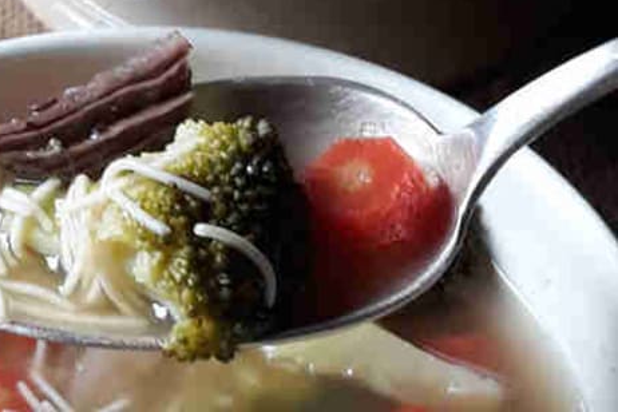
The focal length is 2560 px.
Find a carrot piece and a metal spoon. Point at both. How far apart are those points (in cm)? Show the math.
Carrot piece: pixel (371, 218), depth ≈ 33.5 cm
Metal spoon: pixel (345, 119), depth ≈ 34.6 cm
Difference in the image plane ≈ 1.3 cm
Depth difference = 34.6 − 33.5 = 1.1 cm
Straight-line distance = √(difference in the image plane² + depth difference²) = √(1.3² + 1.1²) = 1.7 cm
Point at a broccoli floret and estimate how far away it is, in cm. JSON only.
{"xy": [202, 262], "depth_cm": 31.9}
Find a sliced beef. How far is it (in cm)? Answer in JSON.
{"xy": [96, 117], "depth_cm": 34.2}
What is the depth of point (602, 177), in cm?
37.9
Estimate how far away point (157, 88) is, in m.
0.343
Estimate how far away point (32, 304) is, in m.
0.332
